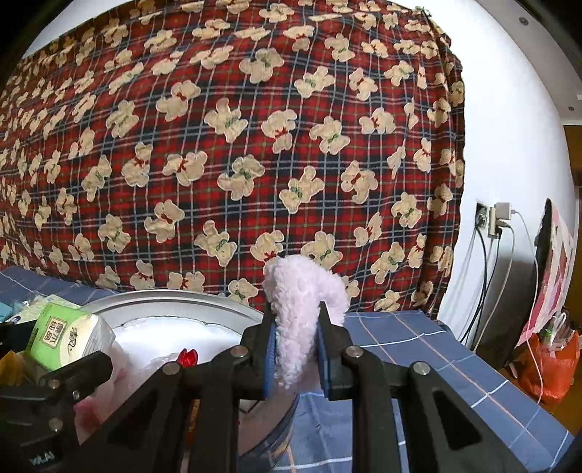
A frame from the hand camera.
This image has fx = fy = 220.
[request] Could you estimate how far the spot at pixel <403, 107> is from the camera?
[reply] The distance between the lens and the spot at pixel <403, 107> is 35 cm.
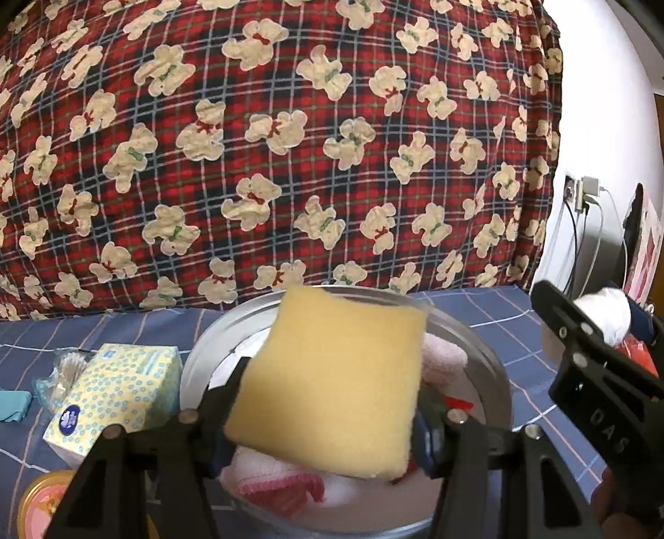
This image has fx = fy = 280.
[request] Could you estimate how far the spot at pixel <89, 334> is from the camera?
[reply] The distance between the lens and the spot at pixel <89, 334> is 27 cm.
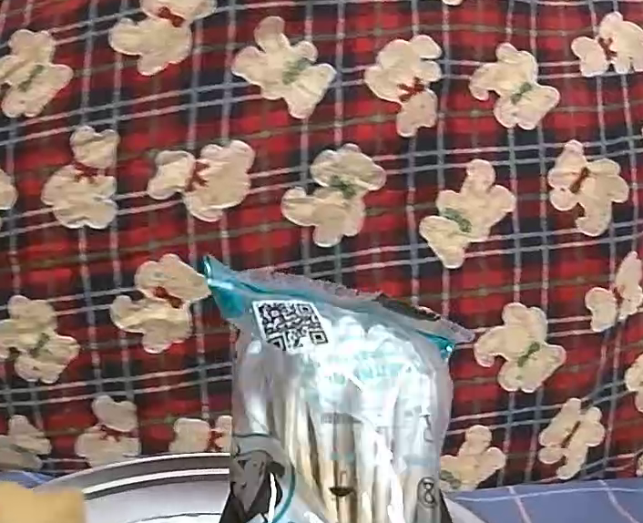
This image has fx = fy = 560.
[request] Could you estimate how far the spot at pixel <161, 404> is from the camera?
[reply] The distance between the lens and the spot at pixel <161, 404> is 42 cm.
